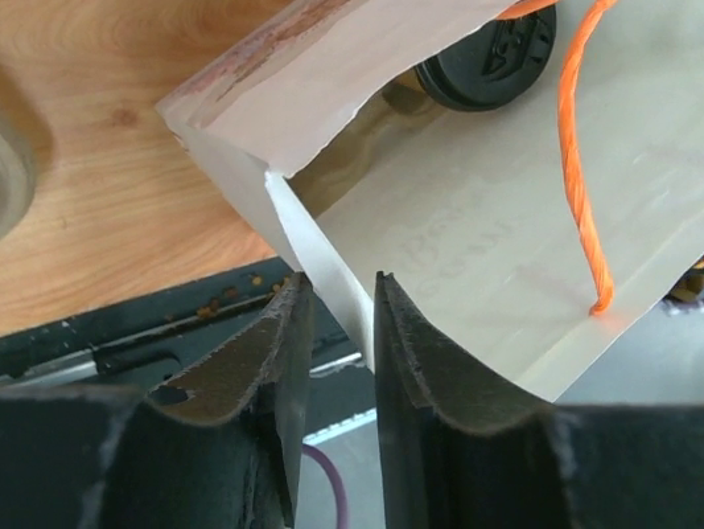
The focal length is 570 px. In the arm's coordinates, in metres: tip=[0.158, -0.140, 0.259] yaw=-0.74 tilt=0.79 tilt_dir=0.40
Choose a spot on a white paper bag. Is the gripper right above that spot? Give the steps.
White paper bag: at (488, 247)
Where the gripper would land: (343, 284)
Offset right in the picture ≈ 0.089 m
Offset up in the picture ≈ -0.011 m (as if seen from straight overhead; perspective puts the point's pixel above the landing spot)
Picture right, in the arm's axes = (cos(yaw), sin(yaw)) = (cos(-0.74), sin(-0.74)) = (0.738, -0.674)
Picture up, in the arm's axes = (-sin(yaw), cos(yaw)) = (0.674, 0.738)
Move = offset right × picture right + offset up × picture up = 0.089 × (0.738, -0.674) + (-0.011) × (0.674, 0.738) = (0.058, -0.068) m
New position = tip + move = (0.158, -0.140) + (0.058, -0.068) = (0.216, -0.208) m
Length of the move = √(0.058² + (-0.068)²) = 0.089 m
Lined up (within 0.02 m)? 0.089 ≥ 0.02, so no
